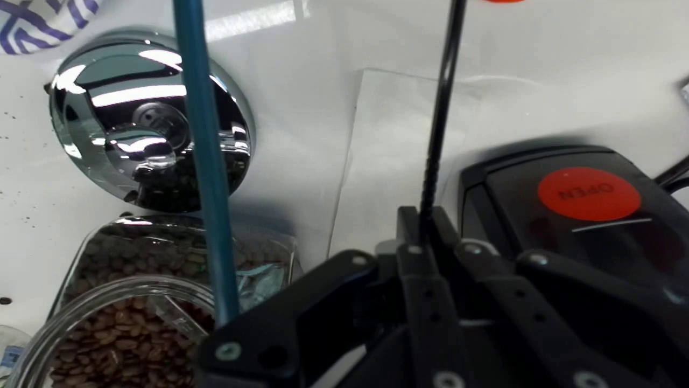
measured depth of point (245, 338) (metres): 0.09
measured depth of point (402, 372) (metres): 0.08
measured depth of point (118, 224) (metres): 0.26
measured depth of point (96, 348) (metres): 0.23
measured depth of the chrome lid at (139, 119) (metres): 0.26
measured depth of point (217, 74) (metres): 0.25
